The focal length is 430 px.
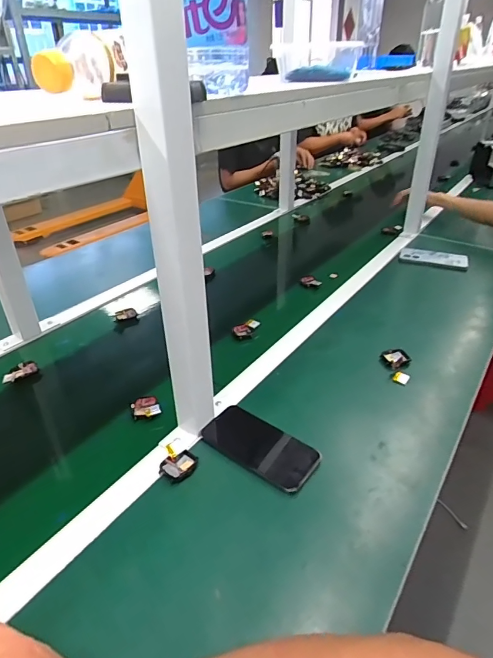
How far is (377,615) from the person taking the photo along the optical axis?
0.410 meters

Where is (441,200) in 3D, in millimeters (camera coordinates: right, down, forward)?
(574, -377, 1264)

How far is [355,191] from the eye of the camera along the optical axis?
2.224 metres

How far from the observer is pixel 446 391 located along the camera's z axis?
0.670 metres

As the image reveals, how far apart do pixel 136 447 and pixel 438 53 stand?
3.572 ft

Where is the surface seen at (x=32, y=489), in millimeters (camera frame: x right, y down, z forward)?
(-276, 208, 555)

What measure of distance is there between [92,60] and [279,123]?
25.9cm

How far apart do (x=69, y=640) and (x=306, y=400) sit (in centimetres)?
38.6

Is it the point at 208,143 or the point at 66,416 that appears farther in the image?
the point at 66,416

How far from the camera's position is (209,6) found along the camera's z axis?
0.452 m

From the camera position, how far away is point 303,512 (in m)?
0.496

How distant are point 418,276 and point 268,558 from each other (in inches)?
30.27

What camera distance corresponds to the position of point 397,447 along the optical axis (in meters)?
0.585

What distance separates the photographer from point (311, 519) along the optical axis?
0.490 m

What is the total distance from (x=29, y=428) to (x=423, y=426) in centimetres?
98.2

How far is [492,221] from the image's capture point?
1193mm

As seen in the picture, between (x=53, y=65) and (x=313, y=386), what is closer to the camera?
(x=53, y=65)

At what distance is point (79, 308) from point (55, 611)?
56.6 centimetres

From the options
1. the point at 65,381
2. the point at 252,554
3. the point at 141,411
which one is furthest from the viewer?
the point at 65,381

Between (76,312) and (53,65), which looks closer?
(53,65)

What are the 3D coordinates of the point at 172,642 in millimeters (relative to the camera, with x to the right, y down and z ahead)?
(-71, 298, 409)

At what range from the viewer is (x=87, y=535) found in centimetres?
48.2

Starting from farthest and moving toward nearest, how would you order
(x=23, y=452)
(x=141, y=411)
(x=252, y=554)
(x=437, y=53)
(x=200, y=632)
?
(x=23, y=452) > (x=437, y=53) > (x=141, y=411) > (x=252, y=554) > (x=200, y=632)
